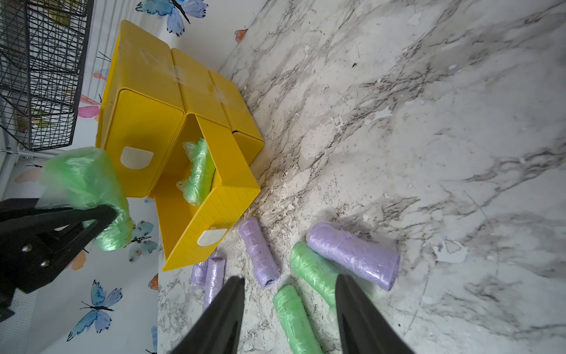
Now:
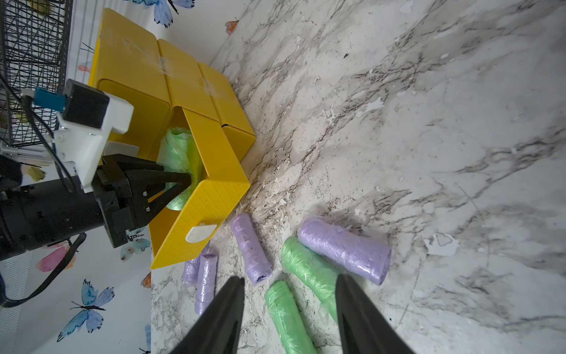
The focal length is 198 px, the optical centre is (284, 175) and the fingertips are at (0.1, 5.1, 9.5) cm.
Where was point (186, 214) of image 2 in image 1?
[199, 218]
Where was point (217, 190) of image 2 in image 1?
[229, 195]
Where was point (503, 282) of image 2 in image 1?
[512, 290]
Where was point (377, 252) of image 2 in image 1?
[386, 258]
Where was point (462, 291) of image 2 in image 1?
[471, 299]
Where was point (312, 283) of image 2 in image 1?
[321, 288]
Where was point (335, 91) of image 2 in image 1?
[344, 99]
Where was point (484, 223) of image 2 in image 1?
[493, 231]
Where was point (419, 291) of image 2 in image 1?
[428, 297]
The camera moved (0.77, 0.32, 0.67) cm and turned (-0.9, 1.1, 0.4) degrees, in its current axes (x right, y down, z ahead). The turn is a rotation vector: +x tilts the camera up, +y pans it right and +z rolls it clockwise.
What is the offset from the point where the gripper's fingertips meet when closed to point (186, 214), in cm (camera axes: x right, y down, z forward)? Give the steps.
Same point in image 1: (199, 218)
Lens distortion: small
With the camera's turn undone = (199, 218) rotated by (0.9, -1.1, -0.4) degrees = (195, 216)
Disparity in x = 195 - 186 = 9 px, too small to triangulate
Estimated depth ≈ 24.0 cm
Right of the camera ≈ -11.8 cm
Down from the camera ≈ 4.4 cm
Offset = (right, down, depth) - fingertips = (-11.8, 4.4, 24.0) - (0.1, 5.1, 9.5) = (-11.9, -0.7, 14.5) cm
Would the fingertips close on that exact spot? no
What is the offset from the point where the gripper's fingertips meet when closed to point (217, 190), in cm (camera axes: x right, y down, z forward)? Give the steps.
Same point in image 1: (229, 195)
Lens distortion: small
With the camera's turn undone = (229, 195) rotated by (0.9, -1.1, -0.4) degrees = (225, 192)
Disparity in x = 225 - 217 = 8 px, too small to triangulate
Estimated depth ≈ 23.5 cm
Right of the camera ≈ -7.9 cm
Down from the camera ≈ 1.6 cm
Offset = (right, down, depth) - fingertips = (-7.9, 1.6, 23.5) - (0.1, 5.1, 9.5) = (-8.0, -3.5, 14.0) cm
Would the fingertips close on that exact spot? no
